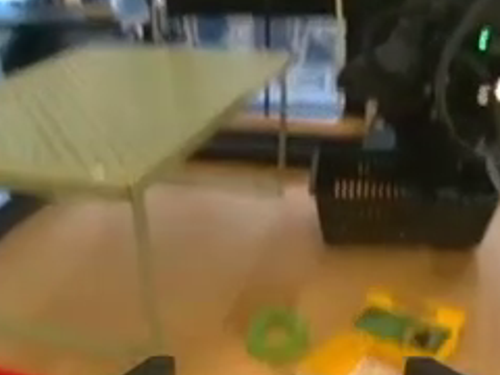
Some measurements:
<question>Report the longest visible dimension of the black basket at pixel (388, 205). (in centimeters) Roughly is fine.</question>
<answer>14</answer>
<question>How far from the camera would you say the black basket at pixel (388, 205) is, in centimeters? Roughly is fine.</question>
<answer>54</answer>
